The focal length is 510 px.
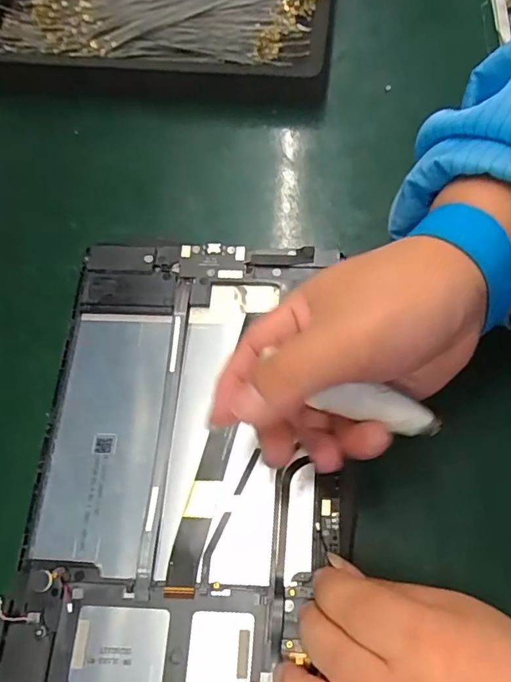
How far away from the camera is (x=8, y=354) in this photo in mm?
531

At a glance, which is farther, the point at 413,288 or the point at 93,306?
the point at 93,306

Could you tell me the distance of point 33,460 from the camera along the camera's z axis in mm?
560

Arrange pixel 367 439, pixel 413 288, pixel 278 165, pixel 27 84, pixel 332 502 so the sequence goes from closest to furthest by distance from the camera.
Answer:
pixel 413 288
pixel 367 439
pixel 332 502
pixel 278 165
pixel 27 84

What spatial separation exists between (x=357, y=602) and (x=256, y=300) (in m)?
0.166

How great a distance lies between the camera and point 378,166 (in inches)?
13.94

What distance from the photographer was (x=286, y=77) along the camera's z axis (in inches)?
14.81

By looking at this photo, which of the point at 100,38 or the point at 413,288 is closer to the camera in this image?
the point at 413,288

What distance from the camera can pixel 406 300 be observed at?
18.1 cm

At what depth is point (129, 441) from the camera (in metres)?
0.262

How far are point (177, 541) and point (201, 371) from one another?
8.9 centimetres

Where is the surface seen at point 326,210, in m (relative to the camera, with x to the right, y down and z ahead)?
(0.048, -0.081, 0.346)

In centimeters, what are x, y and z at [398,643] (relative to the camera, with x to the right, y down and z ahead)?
(5.1, 10.8, 16.4)

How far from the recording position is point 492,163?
0.200 meters

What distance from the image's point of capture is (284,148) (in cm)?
37.1

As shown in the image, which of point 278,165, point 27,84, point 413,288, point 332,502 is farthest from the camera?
point 27,84

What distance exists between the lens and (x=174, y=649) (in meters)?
0.215

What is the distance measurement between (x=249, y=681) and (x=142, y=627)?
54 mm

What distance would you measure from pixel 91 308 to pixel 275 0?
0.889 feet

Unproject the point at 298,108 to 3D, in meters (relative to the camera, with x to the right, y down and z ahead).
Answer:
(0.034, -0.158, 0.387)

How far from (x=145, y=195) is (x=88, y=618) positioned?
270 millimetres

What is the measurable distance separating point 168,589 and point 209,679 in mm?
43

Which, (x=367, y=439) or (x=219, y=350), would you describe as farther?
(x=219, y=350)
